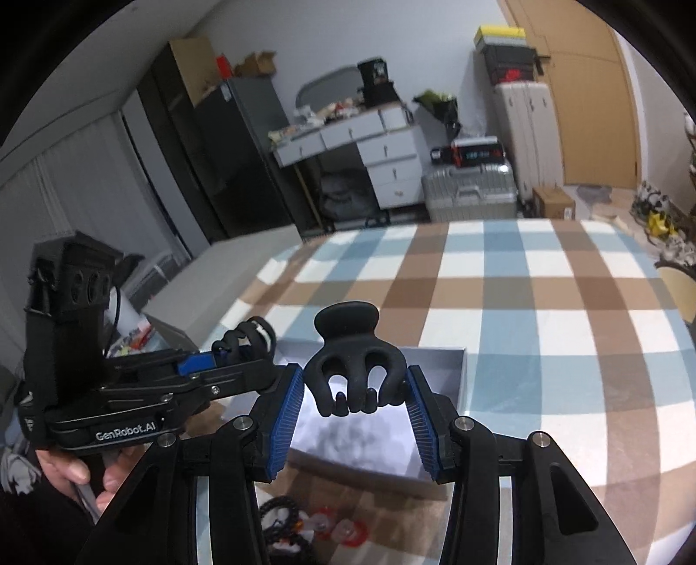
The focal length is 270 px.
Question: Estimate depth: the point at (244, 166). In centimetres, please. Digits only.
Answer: 171.8

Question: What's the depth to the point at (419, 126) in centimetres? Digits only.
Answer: 145.8

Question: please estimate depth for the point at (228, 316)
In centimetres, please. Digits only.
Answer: 44.4

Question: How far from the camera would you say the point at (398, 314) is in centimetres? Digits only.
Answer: 32.0

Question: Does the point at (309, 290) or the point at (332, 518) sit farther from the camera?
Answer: point at (309, 290)

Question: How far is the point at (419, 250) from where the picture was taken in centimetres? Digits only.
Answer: 42.0

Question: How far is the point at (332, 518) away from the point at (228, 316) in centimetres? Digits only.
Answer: 38.4

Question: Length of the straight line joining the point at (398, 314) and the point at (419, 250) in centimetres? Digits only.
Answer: 14.9

